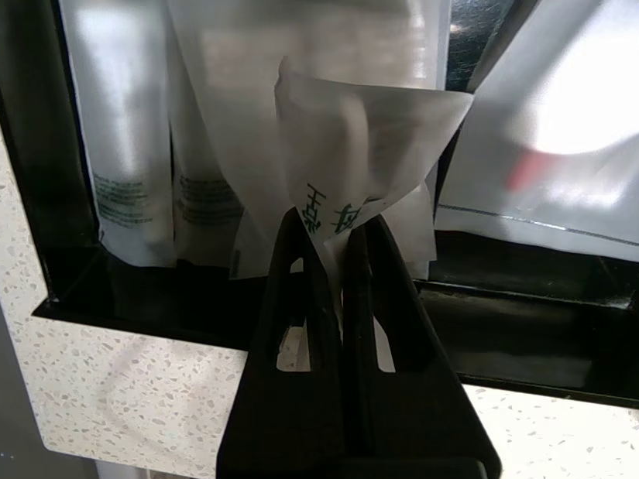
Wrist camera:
Between the translucent packet at (599, 111) and the drawer at (537, 367), the distance is 77 mm.
The translucent packet at (599, 111) appears at a camera distance of 137 mm.
The drawer at (537, 367) appears at a camera distance of 159 mm.
The distance from the camera to point (575, 297) comes out to 183 mm.
